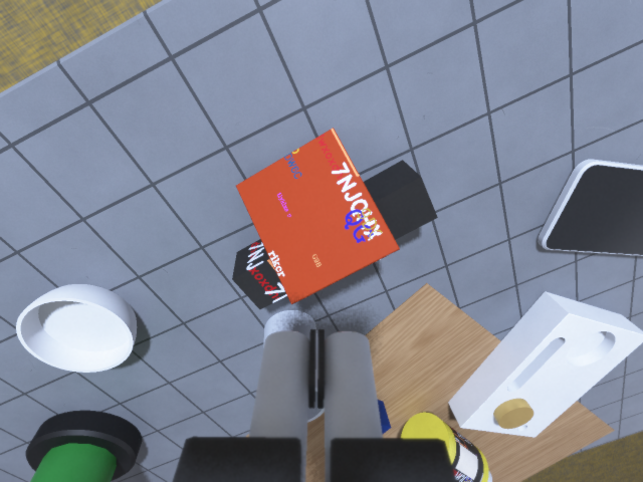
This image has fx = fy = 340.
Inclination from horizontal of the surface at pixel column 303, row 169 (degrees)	40 deg
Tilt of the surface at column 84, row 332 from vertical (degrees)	90 deg
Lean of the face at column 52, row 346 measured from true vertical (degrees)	12 deg
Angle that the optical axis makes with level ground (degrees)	59 deg
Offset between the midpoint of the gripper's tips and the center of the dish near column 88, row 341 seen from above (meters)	0.19 meters
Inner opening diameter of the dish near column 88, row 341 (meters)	0.07 meters
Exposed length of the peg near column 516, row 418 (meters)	0.01 meters
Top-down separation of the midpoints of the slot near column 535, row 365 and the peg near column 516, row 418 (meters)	0.06 meters
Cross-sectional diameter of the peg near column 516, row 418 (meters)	0.04 meters
